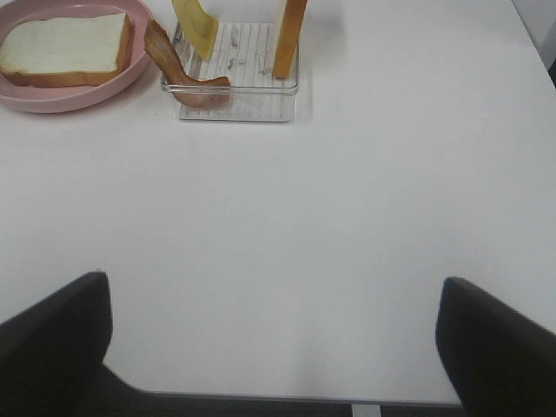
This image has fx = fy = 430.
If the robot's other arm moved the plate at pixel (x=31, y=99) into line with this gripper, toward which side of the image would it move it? right
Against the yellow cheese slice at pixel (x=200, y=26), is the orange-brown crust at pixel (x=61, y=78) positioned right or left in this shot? left
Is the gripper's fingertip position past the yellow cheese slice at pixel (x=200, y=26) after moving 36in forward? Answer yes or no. yes
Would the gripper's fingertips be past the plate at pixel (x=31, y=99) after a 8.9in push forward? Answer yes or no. no
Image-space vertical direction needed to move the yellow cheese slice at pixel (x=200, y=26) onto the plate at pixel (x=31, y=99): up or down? down
